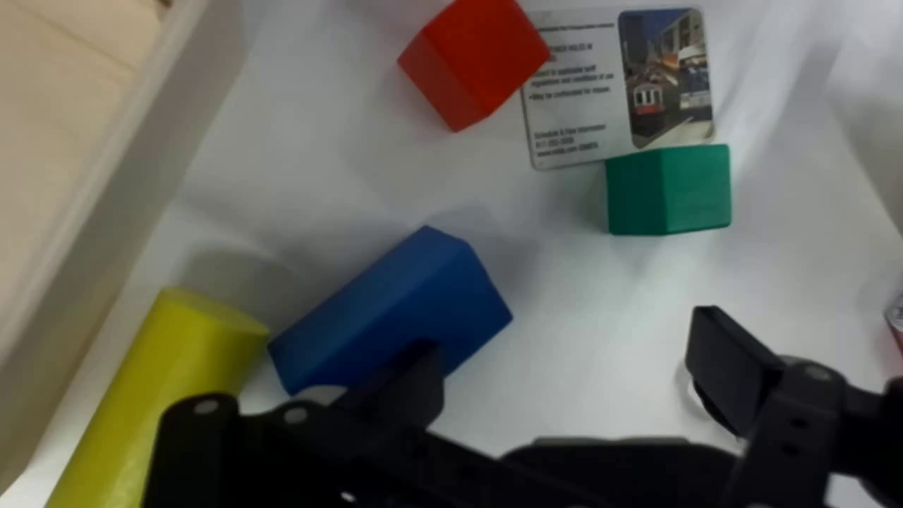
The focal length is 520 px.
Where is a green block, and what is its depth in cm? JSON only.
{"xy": [669, 182], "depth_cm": 16.8}
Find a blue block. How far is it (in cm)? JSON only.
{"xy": [425, 295], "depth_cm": 14.1}
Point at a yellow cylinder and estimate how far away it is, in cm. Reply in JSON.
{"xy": [199, 343], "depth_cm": 12.4}
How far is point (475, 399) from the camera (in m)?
0.182
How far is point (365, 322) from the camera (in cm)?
13.8
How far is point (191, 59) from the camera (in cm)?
10.2
